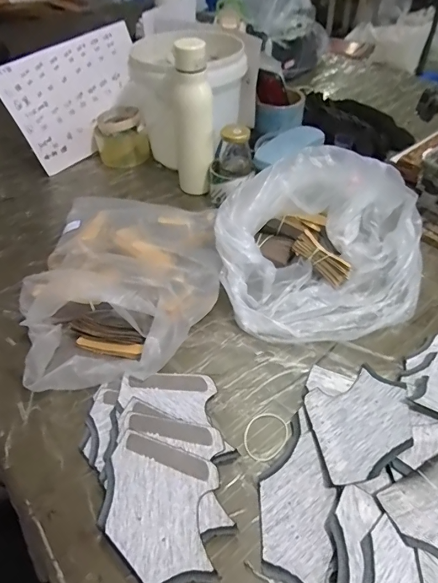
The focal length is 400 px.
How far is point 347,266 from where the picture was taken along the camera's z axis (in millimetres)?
554

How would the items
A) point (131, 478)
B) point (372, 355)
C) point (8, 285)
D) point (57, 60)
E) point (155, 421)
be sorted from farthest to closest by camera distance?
1. point (57, 60)
2. point (8, 285)
3. point (372, 355)
4. point (155, 421)
5. point (131, 478)

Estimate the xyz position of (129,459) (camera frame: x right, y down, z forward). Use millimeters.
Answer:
(-87, 165, 390)

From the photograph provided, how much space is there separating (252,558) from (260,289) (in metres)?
0.30

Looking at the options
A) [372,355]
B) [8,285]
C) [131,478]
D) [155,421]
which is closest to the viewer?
[131,478]

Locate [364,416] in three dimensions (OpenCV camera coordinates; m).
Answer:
(0.152, 0.131, 0.416)

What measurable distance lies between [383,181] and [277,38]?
2.162ft

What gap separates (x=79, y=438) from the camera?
16.46 inches

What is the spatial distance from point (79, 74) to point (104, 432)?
28.28 inches

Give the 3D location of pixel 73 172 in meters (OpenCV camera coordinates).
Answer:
(-0.298, -0.244, 0.816)

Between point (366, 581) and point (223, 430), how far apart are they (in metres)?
0.18

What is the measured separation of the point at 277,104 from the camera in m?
0.77

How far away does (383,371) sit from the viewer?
1.533 ft

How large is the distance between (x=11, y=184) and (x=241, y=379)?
0.61m

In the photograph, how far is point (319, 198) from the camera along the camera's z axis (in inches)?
21.37

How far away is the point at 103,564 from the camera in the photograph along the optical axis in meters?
0.34

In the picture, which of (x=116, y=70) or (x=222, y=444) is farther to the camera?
(x=116, y=70)

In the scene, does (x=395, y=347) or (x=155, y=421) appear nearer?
(x=155, y=421)

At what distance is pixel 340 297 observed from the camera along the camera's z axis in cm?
54.1

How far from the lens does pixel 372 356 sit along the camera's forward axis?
485 mm

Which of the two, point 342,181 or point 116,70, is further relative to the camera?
point 116,70

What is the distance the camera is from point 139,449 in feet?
1.30

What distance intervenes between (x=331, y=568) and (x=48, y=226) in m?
0.61
